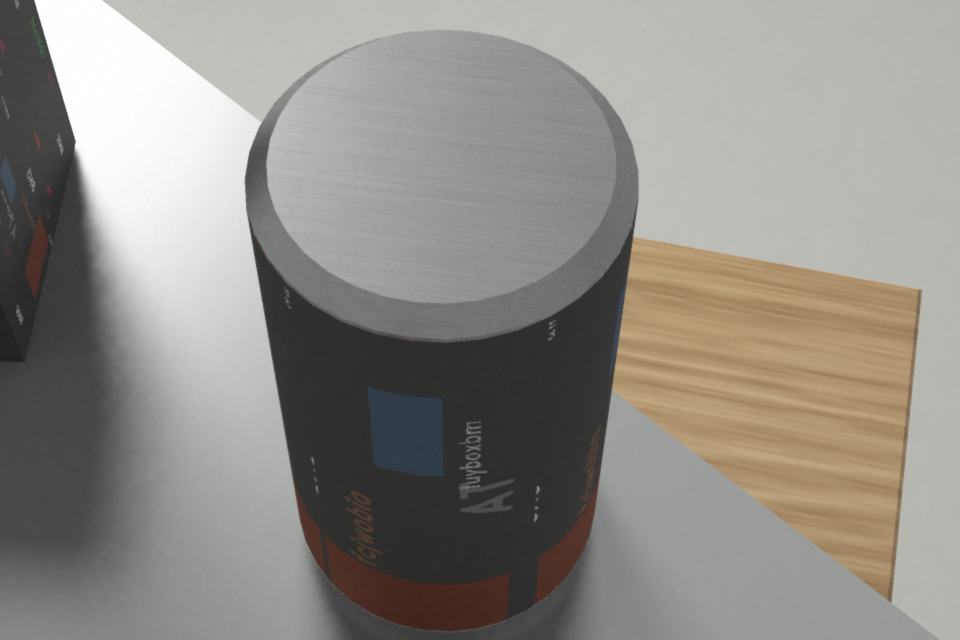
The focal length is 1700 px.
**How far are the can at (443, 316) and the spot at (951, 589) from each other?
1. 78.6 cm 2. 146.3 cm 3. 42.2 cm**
2

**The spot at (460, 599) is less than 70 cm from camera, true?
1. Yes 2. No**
1

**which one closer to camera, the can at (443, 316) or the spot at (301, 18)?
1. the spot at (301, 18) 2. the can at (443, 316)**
2

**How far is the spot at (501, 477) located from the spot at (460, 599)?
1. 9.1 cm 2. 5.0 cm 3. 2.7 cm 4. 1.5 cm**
2

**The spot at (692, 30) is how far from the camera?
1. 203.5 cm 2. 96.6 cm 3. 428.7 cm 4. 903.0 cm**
1

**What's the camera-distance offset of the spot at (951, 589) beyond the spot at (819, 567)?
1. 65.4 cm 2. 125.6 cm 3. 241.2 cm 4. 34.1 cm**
2

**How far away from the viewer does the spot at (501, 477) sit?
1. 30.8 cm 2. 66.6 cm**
1

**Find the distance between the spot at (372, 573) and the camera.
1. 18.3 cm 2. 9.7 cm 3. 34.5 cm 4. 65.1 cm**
3

